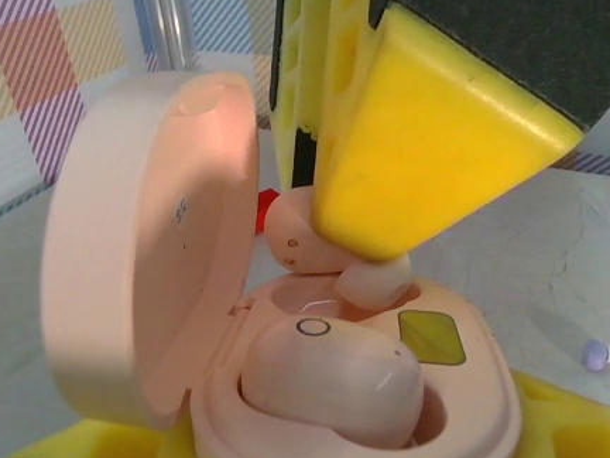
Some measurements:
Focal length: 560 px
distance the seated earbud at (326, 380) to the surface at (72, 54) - 27.4 in.
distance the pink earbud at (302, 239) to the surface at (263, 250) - 15.8 in.
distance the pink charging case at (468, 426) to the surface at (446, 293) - 1.4 in.
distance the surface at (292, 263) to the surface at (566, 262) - 16.5 in.
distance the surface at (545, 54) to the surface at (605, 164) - 26.0 in.
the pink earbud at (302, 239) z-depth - 3.6 in.
